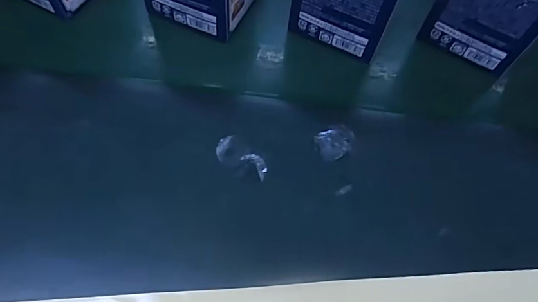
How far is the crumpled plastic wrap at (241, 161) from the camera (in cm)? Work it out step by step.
Endpoints: (218, 141), (265, 177)
Real span ≈ 4.3 cm
Span in pixels = √((265 − 218)² + (177 − 141)²) = 59 px
Focal length ≈ 400 px
Depth = focal length × real span / span in pixels = 400 × 4.3 / 59 = 29.2 cm
